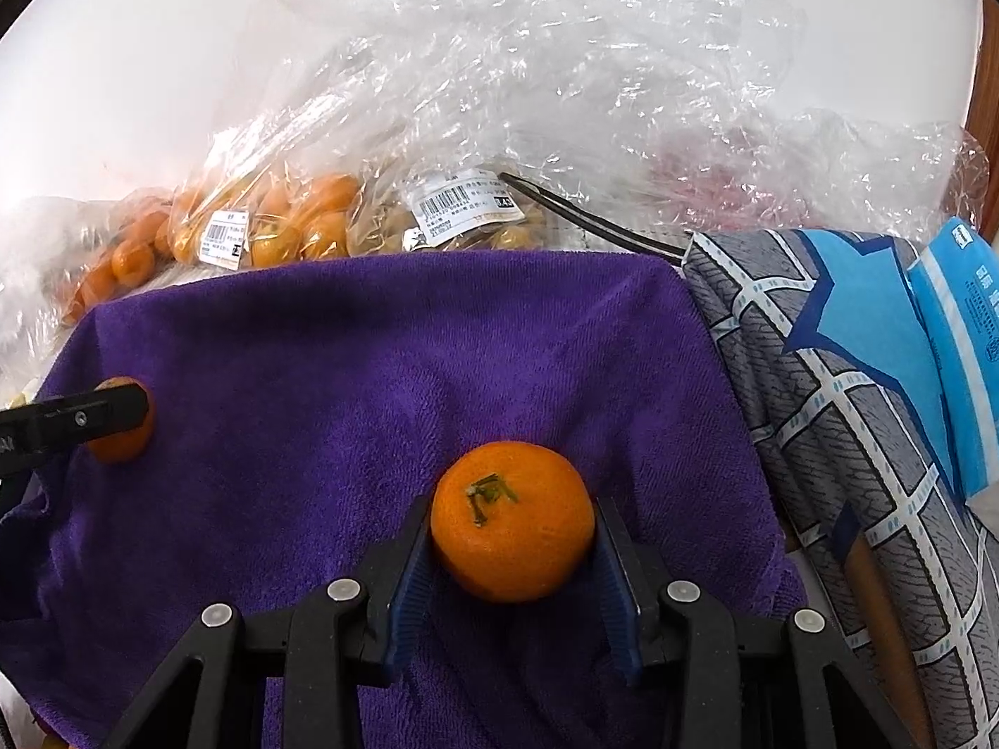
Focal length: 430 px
Quick one: is the orange seen at x=511, y=508 closer to the lens than the purple towel seen at x=315, y=397, or farther?
=> closer
Can you tell me if the orange seen at x=511, y=508 is too wide for a gripper that opens to 1.6 cm?
=> yes
From the camera's view, to reach the purple towel seen at x=315, y=397, which way must the orange seen at x=511, y=508 travel horizontally?
=> left
